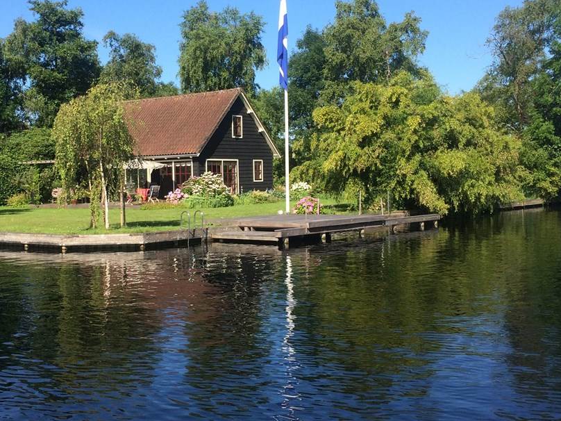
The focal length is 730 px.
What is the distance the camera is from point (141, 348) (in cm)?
1281

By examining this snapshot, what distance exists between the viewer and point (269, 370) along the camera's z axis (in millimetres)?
11504

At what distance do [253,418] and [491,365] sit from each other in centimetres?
433

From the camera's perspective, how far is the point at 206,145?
47691mm

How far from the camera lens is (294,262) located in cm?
2434

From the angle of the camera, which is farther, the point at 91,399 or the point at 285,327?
the point at 285,327

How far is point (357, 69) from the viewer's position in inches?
2600

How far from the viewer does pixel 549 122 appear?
62905 mm

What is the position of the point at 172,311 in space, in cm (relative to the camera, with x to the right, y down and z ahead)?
(-235, 220, 1590)

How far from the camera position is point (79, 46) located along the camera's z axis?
2415 inches

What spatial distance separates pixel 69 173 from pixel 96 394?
1942cm

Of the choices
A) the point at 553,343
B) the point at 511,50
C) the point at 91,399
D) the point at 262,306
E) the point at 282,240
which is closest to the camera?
the point at 91,399

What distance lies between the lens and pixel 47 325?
1477cm

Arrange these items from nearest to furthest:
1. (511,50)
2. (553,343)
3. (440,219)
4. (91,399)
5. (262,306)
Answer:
(91,399) < (553,343) < (262,306) < (440,219) < (511,50)

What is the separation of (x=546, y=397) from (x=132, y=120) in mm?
22408

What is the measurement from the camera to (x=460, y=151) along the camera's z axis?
41.9 meters

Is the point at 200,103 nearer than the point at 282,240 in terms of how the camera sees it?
No

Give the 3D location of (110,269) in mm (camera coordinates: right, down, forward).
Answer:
(-5251, 1805, 22398)

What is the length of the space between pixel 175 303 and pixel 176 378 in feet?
19.2

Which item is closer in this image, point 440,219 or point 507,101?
point 440,219

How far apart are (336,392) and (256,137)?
4288 centimetres

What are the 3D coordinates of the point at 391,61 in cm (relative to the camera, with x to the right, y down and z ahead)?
(1045, -1408, 6900)

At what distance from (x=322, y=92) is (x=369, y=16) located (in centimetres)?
849
